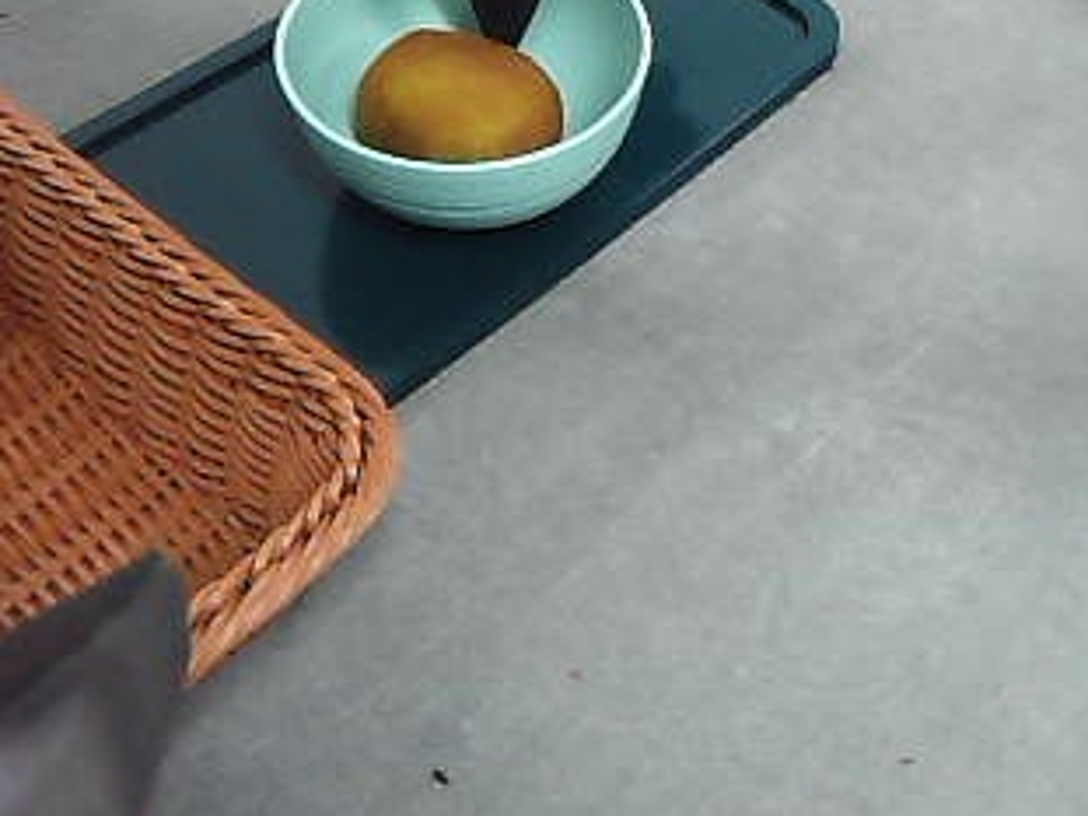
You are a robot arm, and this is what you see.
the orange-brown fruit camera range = 512 mm
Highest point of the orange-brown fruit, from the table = 52 mm
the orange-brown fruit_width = 66 mm
